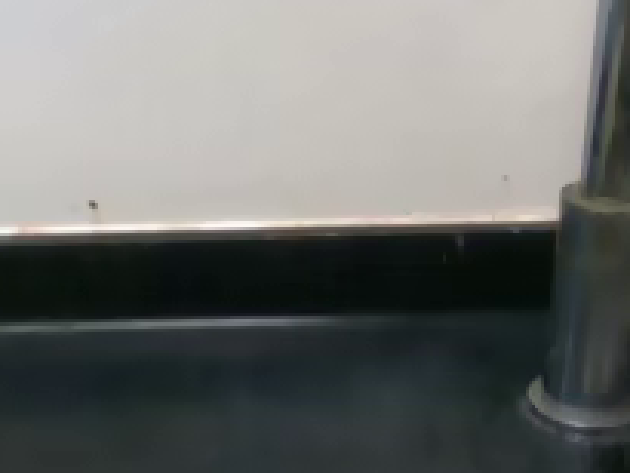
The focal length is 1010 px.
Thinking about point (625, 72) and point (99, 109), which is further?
point (99, 109)

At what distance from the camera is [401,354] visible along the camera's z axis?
0.462m

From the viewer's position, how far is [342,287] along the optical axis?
1.609ft

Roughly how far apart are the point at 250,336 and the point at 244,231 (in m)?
0.051

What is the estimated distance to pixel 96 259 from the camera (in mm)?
487

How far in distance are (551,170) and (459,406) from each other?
13.4cm

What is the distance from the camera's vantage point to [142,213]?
1.625 ft

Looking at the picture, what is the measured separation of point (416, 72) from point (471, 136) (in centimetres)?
4.1

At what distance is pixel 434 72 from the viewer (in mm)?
471

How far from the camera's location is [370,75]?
1.549ft

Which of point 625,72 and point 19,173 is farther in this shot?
point 19,173

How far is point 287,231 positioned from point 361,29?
10.0 cm

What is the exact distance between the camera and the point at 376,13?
0.463 meters

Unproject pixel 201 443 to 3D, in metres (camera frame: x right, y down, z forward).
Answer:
(-0.046, 0.084, 0.401)

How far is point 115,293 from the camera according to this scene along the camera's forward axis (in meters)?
0.493

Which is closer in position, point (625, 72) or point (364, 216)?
point (625, 72)

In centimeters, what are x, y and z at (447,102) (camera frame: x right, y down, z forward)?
(6.1, -6.1, 47.7)

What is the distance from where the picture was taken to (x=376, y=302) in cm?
49.3

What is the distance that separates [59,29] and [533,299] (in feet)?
0.842

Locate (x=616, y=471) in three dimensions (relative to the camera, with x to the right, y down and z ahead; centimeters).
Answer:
(11.3, 8.8, 37.6)

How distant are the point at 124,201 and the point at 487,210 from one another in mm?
177
